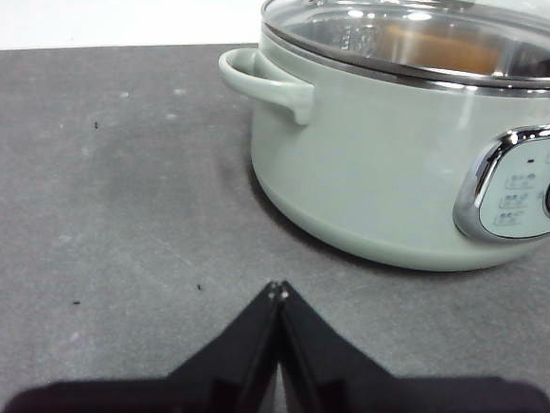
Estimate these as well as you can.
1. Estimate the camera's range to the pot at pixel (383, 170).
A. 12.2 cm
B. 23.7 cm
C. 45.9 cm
B
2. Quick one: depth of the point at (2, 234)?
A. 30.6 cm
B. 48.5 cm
A
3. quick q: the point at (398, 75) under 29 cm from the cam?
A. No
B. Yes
B
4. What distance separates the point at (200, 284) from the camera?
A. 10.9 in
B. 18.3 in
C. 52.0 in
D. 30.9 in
A
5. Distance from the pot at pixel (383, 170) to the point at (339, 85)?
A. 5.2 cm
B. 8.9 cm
A
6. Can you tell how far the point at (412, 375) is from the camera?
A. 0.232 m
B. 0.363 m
A
